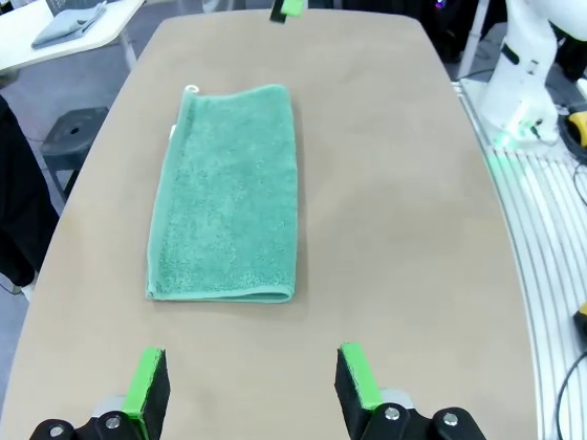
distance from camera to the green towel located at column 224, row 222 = 44.0 centimetres
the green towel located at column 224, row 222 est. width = 17.3 centimetres
